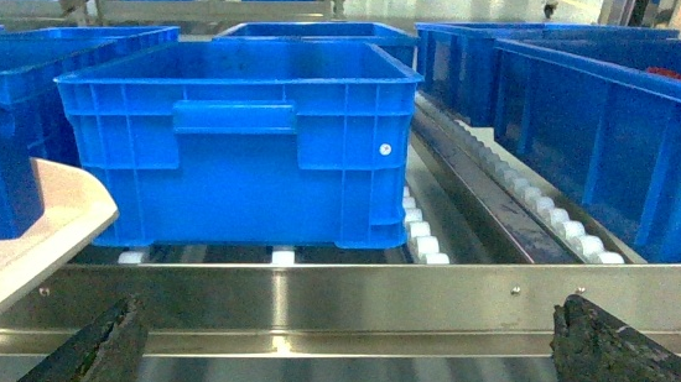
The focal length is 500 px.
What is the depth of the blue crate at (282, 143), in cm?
44.8
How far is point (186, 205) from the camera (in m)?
0.470
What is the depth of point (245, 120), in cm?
41.7
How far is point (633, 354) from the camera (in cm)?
8.1
